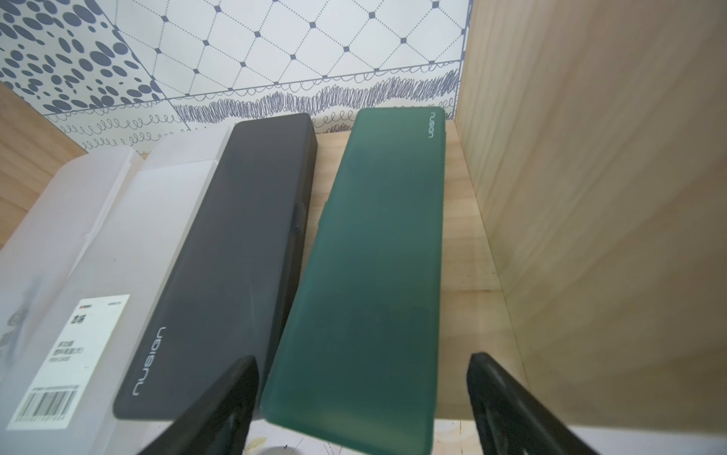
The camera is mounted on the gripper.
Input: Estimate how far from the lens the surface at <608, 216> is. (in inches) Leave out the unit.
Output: 2.7
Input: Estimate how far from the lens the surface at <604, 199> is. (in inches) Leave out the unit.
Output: 2.7
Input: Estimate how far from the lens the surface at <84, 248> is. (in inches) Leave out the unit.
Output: 7.0
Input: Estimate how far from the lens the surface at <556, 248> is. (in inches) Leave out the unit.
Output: 3.5
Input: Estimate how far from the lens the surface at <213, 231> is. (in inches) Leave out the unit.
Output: 6.2
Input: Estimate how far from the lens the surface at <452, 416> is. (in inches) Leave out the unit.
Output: 4.5
